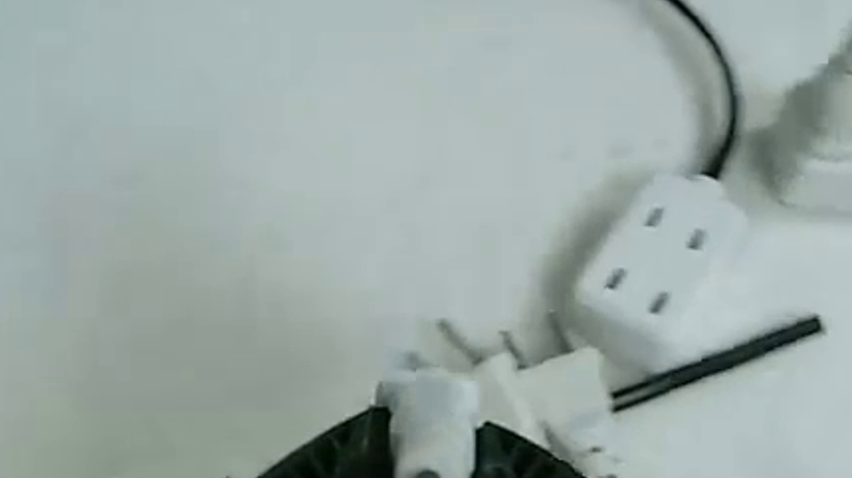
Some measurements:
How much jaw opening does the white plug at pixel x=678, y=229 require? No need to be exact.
26 mm
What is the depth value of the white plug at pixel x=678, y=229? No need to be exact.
224 mm
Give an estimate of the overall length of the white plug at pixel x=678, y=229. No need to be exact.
52 mm
